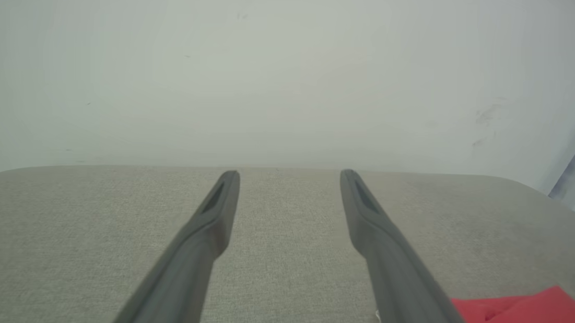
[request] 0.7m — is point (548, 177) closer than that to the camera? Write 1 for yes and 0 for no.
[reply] 0
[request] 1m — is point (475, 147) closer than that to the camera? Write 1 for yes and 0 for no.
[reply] 1
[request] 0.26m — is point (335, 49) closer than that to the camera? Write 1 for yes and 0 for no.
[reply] 0
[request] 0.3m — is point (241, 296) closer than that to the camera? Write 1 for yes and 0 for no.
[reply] 1
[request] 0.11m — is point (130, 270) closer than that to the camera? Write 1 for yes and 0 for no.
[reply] 0
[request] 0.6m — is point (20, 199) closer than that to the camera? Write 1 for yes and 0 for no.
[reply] 1
